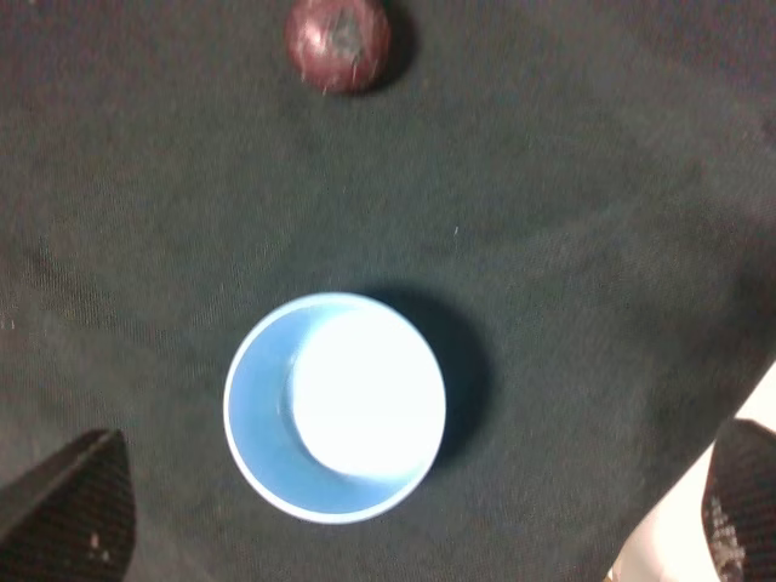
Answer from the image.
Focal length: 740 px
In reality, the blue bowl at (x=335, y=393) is 11 cm wide.
